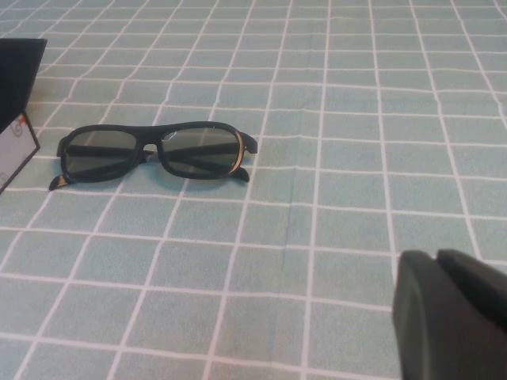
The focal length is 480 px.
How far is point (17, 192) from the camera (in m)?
0.365
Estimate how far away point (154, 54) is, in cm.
53.1
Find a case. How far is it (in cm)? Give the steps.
Location: (15, 94)
Opposite edges: (23, 38), (23, 167)
Span in pixels = 167 - 38 = 129 px
True span: about 10.3 cm
Depth = focal length * true span / span in pixels = 480 * 10.3 / 129 = 38.3 cm
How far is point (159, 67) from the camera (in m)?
0.506
